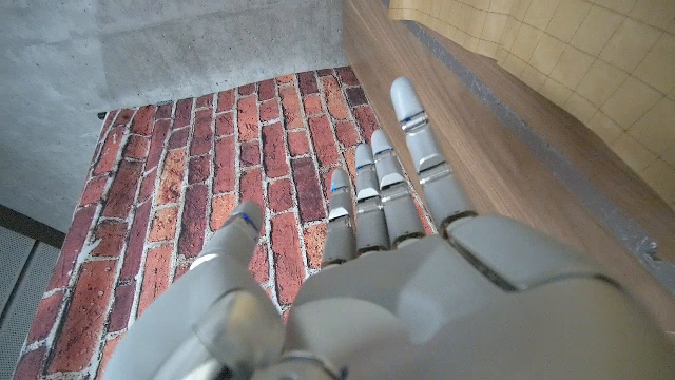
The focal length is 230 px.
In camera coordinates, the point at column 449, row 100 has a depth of 35.9 cm.
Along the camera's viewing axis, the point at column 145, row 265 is 49.7 cm out.
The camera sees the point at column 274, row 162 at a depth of 61.5 cm.
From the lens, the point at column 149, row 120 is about 75.5 cm away.
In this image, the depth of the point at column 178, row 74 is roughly 79.8 cm.
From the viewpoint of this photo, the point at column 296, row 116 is 70.1 cm away.
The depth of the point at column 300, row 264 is 46.5 cm.
